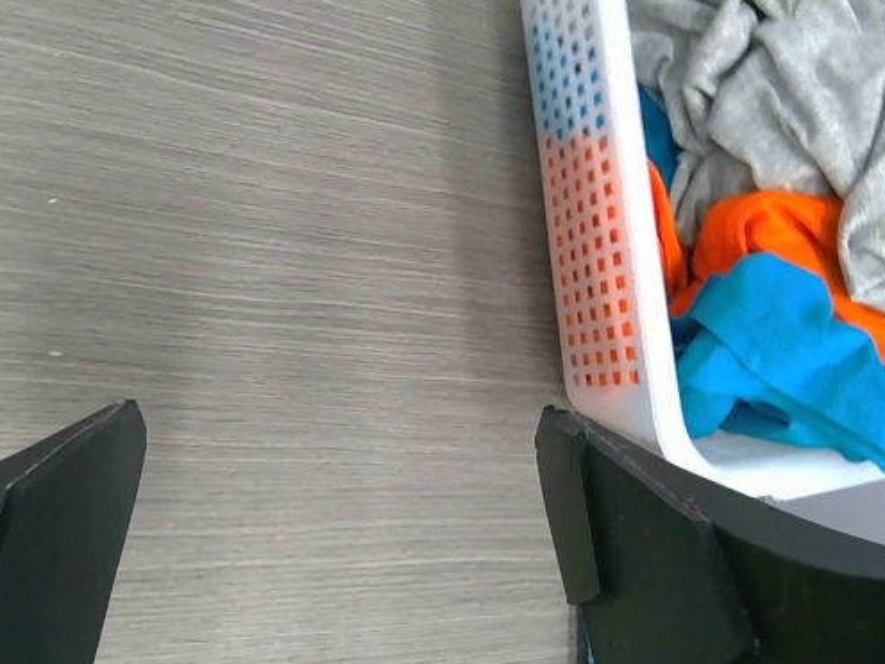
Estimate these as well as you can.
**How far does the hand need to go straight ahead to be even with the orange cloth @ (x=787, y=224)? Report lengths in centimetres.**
Approx. 15.1 centimetres.

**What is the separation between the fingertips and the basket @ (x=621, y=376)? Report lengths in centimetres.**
Roughly 20.6 centimetres.

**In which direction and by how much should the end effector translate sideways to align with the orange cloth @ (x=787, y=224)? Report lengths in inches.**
Something like 7.4 inches right.

